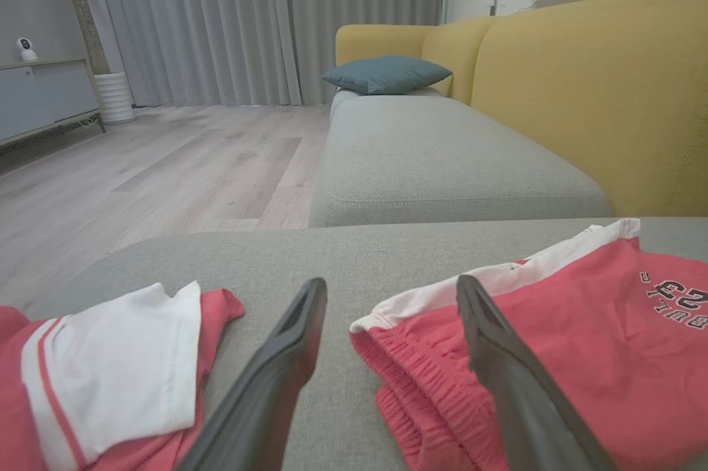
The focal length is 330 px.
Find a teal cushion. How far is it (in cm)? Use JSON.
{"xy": [386, 73], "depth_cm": 150.3}
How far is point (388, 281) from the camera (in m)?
0.29
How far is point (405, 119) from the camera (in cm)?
96.5
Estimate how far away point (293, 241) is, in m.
0.37
